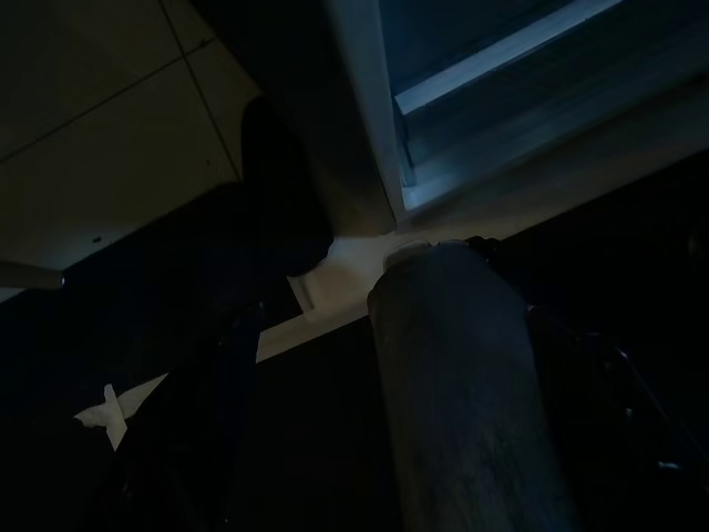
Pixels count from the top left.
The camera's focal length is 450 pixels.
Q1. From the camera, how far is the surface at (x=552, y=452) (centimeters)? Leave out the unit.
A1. 10.0

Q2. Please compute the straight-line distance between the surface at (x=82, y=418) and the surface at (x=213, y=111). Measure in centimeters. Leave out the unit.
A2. 39.2

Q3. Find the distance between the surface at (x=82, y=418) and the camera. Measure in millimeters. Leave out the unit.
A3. 526

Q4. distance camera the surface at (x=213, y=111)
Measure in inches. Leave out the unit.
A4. 20.6

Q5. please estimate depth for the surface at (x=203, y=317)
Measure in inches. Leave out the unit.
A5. 20.0

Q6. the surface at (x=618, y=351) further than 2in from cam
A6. yes

